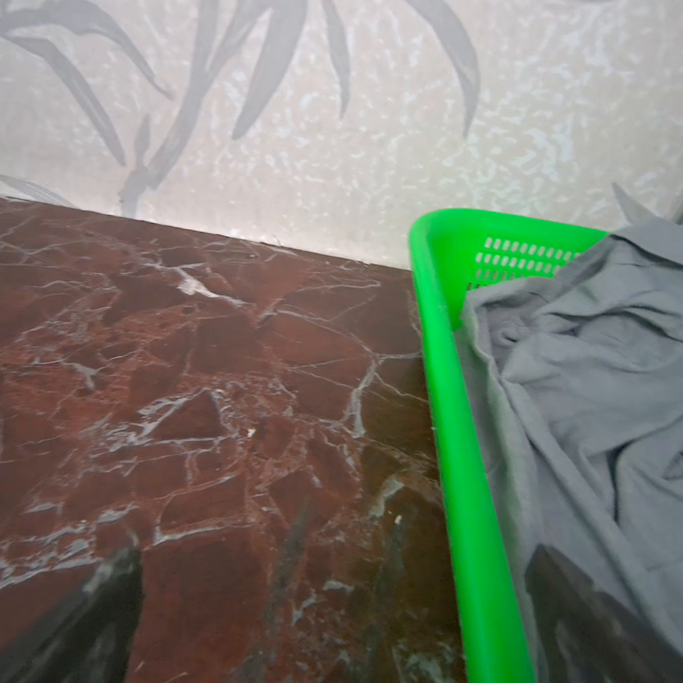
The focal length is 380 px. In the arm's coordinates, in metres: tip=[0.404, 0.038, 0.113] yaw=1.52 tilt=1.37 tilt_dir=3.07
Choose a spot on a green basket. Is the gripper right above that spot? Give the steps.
Green basket: pixel (448, 354)
Where the gripper would land: below the image
Offset right in the image ≈ 0.056 m
Offset up in the image ≈ 0.089 m
Image right, in the arm's axes = (cos(yaw), sin(yaw)) = (cos(1.52), sin(1.52)) = (0.051, 0.999)
Image up, in the arm's axes = (-sin(yaw), cos(yaw)) = (-0.999, 0.051)
Move = offset right × image right + offset up × image up = 0.056 × (0.051, 0.999) + 0.089 × (-0.999, 0.051) = (-0.086, 0.060) m
Goal = tip + move = (0.404, 0.038) + (-0.086, 0.060) = (0.318, 0.098) m
Distance to move = √((-0.086)² + 0.060²) = 0.105 m
Lined up (within 0.02 m)? 0.105 ≥ 0.02, so no
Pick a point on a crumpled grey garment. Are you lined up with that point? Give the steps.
Crumpled grey garment: pixel (626, 385)
Where the gripper would land: below the image
Offset right in the image ≈ 0.211 m
Offset up in the image ≈ 0.142 m
Image right, in the arm's axes = (cos(yaw), sin(yaw)) = (cos(1.52), sin(1.52)) = (0.051, 0.999)
Image up, in the arm's axes = (-sin(yaw), cos(yaw)) = (-0.999, 0.051)
Move = offset right × image right + offset up × image up = 0.211 × (0.051, 0.999) + 0.142 × (-0.999, 0.051) = (-0.131, 0.218) m
Goal = tip + move = (0.404, 0.038) + (-0.131, 0.218) = (0.273, 0.256) m
Distance to move = √((-0.131)² + 0.218²) = 0.254 m
Lined up (within 0.02 m)? 0.254 ≥ 0.02, so no
